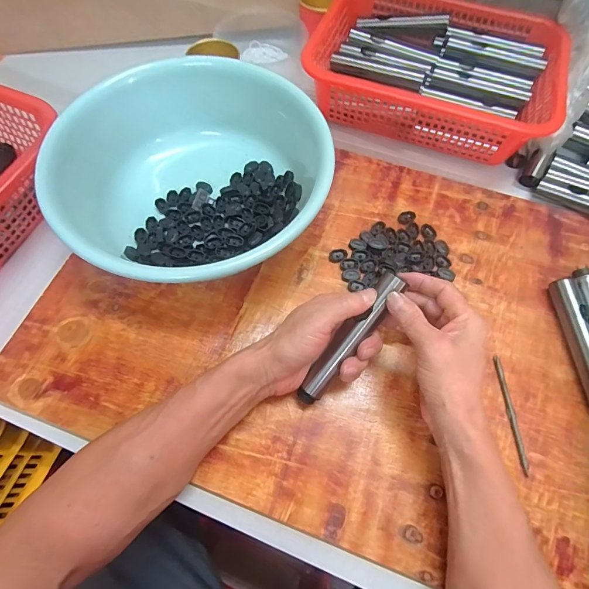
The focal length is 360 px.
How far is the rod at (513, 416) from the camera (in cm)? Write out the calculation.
Endpoints: (496, 355), (527, 477)
Physical size ≈ 12.9 cm
Size in the image = √((527 − 496)² + (477 − 355)²) = 126 px
Depth = focal length × physical size / size in the image = 360 × 12.9 / 126 = 36.9 cm
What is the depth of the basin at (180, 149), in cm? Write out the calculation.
Endpoints: (34, 168), (335, 168)
Physical size ≈ 35.2 cm
Size in the image = 335 − 34 = 301 px
Depth = focal length × physical size / size in the image = 360 × 35.2 / 301 = 42.1 cm
